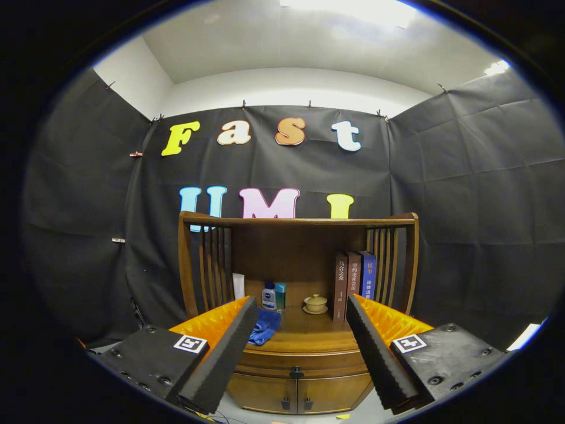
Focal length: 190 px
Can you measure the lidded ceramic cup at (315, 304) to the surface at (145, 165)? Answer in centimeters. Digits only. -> 147.9
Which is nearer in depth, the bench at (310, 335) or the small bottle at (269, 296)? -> bench
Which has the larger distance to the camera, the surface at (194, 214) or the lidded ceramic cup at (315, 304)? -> lidded ceramic cup at (315, 304)
